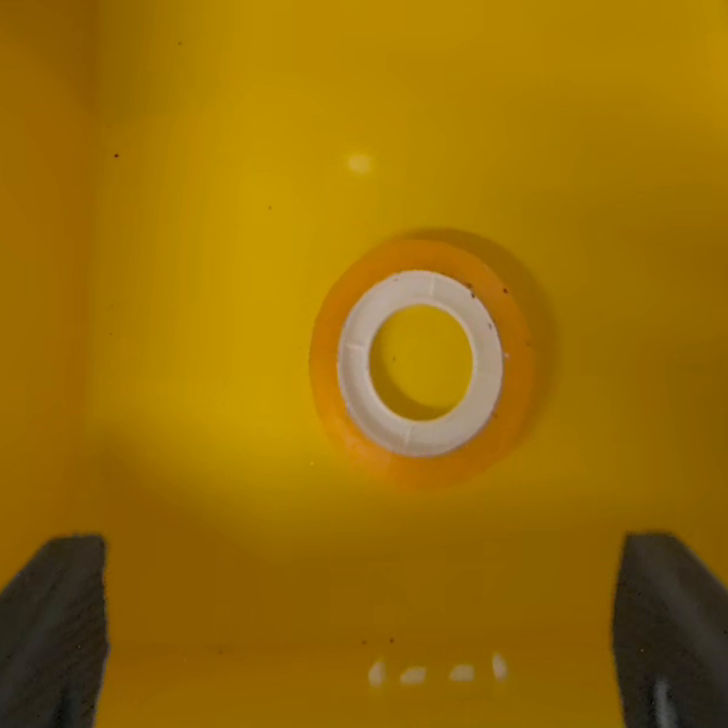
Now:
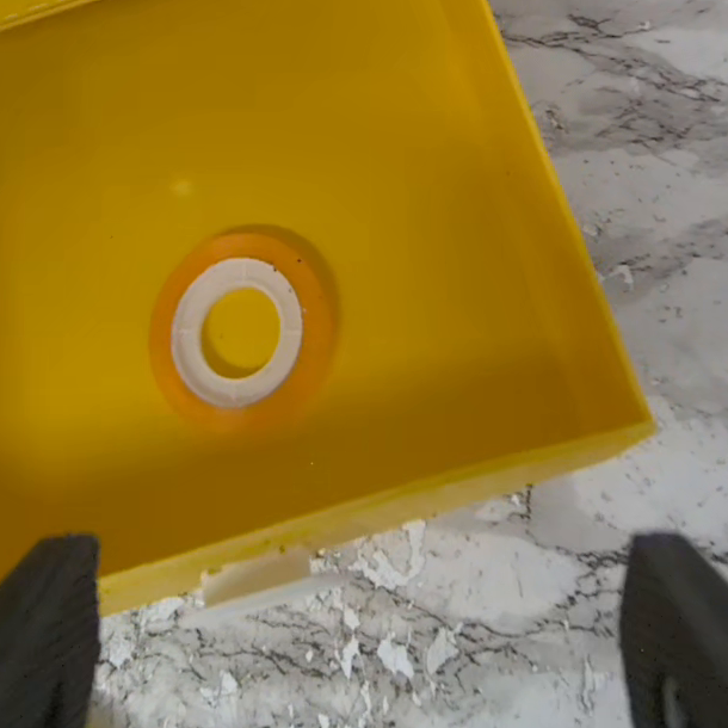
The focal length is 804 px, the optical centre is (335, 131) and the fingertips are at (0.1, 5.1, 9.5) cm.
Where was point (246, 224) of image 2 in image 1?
[446, 229]
